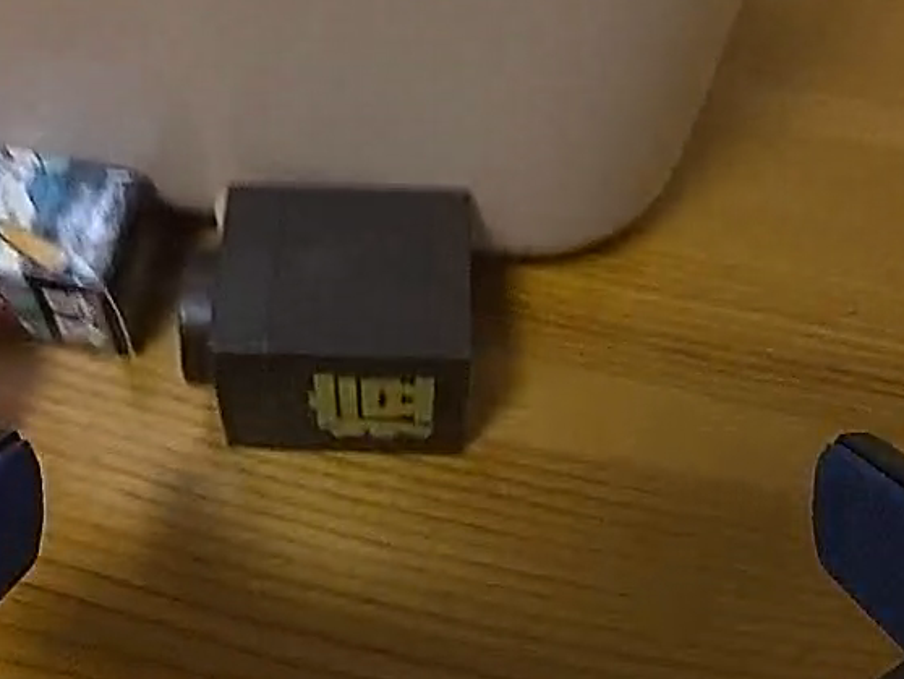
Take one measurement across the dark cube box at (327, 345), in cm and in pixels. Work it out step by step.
True size: about 4.2 cm
Endpoints: (325, 449), (331, 186)
Apparent size = sqrt((331 - 325)^2 + (449 - 186)^2) = 263 px
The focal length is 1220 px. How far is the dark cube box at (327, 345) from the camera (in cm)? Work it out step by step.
Depth = focal length * true size / apparent size = 1220 * 4.2 / 263 = 19.5 cm
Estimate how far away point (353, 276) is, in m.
0.183
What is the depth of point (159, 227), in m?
0.210
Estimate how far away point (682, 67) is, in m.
0.186
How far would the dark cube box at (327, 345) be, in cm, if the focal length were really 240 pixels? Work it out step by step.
Depth = focal length * true size / apparent size = 240 * 4.2 / 263 = 3.8 cm
